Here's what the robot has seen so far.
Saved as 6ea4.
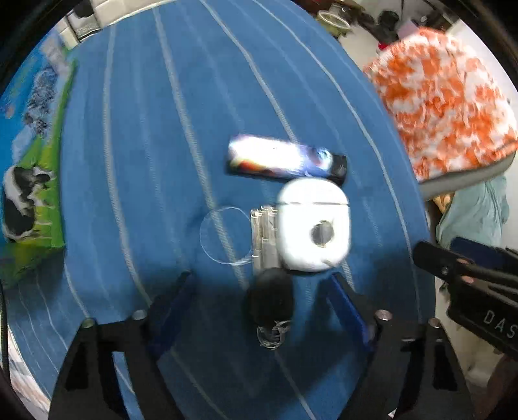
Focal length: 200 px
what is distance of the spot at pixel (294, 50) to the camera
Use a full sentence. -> The distance between the camera and the spot at pixel (294, 50) comes out to 6.1 inches.
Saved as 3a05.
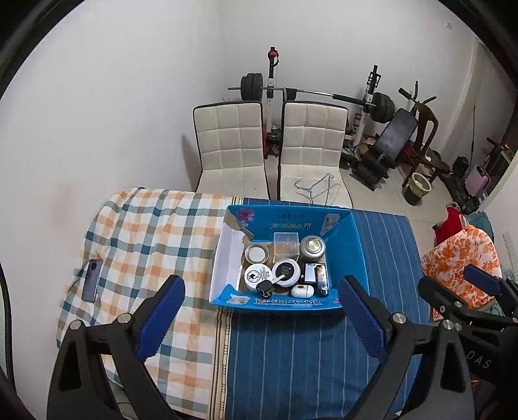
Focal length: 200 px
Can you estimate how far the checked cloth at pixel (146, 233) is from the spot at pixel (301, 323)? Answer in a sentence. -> The segment joining the spot at pixel (301, 323) and the checked cloth at pixel (146, 233) has a length of 21.7 inches.
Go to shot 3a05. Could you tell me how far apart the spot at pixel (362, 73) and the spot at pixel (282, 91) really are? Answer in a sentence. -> As the crow flies, the spot at pixel (362, 73) to the spot at pixel (282, 91) is 37.5 inches.
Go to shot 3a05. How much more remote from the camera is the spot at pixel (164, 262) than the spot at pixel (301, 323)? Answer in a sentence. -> The range offset of the spot at pixel (164, 262) beyond the spot at pixel (301, 323) is 3.7 inches.
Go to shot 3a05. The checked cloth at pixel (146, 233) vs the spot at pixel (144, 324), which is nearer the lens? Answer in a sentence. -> Between the checked cloth at pixel (146, 233) and the spot at pixel (144, 324), the lens is nearest to the spot at pixel (144, 324).
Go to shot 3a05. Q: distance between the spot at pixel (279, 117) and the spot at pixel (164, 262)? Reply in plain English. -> Straight-line distance, the spot at pixel (279, 117) to the spot at pixel (164, 262): 83.0 inches.
